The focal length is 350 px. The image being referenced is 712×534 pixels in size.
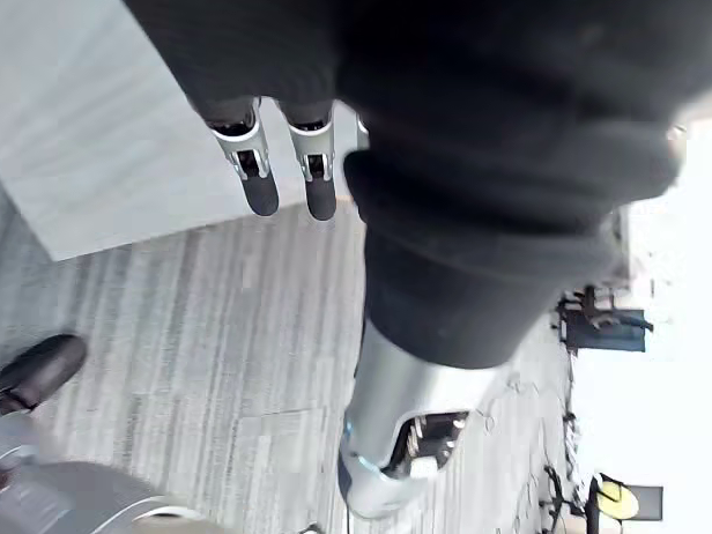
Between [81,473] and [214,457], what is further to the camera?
[214,457]

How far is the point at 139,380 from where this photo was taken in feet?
2.028

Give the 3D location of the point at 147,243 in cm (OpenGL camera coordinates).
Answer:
(-37.4, 4.2, -64.4)

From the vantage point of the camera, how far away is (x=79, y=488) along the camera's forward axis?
24.4 cm

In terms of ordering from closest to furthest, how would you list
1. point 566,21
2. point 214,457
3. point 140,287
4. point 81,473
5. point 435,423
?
point 566,21, point 435,423, point 81,473, point 140,287, point 214,457

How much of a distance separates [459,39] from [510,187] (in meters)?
0.024

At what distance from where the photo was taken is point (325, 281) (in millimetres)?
955

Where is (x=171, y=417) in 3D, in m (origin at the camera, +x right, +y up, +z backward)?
(-0.340, -0.279, -0.650)

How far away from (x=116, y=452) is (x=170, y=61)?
28.47 inches

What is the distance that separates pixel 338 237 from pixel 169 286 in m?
0.464

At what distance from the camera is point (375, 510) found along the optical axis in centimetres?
12.3

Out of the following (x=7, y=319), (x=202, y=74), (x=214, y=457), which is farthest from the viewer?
(x=214, y=457)

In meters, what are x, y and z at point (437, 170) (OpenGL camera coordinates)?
(0.015, 0.017, -0.063)

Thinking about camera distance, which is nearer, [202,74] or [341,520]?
[202,74]

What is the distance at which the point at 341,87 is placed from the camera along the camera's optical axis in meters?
0.065

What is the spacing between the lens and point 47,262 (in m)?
0.544

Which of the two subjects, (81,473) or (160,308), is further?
(160,308)

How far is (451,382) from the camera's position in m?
0.093

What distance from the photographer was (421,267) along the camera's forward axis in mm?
78

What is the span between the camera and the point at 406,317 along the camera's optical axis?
0.087m

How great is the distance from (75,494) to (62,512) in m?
0.017

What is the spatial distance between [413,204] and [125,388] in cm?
70.5

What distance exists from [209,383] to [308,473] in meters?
0.373
